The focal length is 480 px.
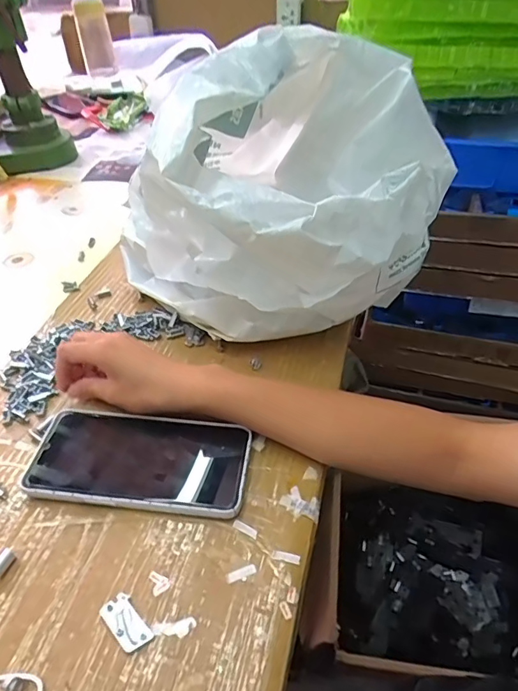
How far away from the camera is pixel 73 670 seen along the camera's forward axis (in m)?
0.279

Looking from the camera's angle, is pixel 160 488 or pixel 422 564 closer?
pixel 160 488

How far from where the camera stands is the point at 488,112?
873mm

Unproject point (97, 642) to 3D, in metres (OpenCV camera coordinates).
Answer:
(-0.097, 0.178, 0.289)

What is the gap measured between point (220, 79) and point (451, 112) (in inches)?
24.01

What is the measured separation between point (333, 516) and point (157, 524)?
0.416 m

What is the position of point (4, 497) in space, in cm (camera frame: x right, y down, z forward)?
(-19.2, 11.4, 36.2)

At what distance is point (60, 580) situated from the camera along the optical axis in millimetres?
317

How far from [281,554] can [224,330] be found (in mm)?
210

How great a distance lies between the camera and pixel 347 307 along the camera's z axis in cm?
44.9

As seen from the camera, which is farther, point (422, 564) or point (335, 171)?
point (422, 564)

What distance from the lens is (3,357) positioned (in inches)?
18.44

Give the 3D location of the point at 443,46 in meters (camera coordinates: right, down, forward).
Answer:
(0.300, -0.486, 0.783)

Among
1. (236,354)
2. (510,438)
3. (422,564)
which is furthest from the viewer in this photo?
(422,564)

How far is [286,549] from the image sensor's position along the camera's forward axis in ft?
1.093

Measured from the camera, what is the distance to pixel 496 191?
0.795 meters

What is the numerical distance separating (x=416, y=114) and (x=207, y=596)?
18.77 inches

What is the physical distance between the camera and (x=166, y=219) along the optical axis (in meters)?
0.451

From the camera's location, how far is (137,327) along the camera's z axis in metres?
0.498

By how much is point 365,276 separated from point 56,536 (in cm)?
31.8

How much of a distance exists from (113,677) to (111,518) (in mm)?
100

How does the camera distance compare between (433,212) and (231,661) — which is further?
(433,212)

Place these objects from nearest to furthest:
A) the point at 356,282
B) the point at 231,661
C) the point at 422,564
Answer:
the point at 231,661 → the point at 356,282 → the point at 422,564
